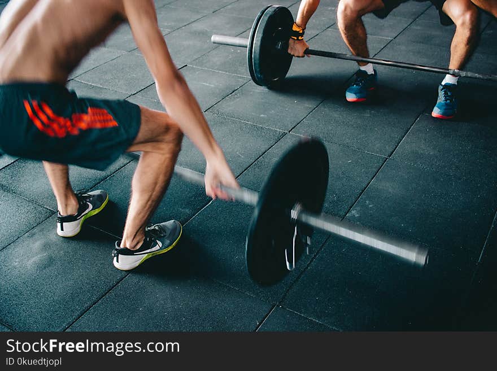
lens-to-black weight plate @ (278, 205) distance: 1.89 m
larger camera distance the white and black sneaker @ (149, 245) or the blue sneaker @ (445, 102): the blue sneaker
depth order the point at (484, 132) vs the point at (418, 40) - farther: the point at (418, 40)
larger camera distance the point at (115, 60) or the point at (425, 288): the point at (115, 60)
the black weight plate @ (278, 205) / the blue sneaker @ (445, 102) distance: 1.39 m
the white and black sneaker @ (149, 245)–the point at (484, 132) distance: 1.52 m
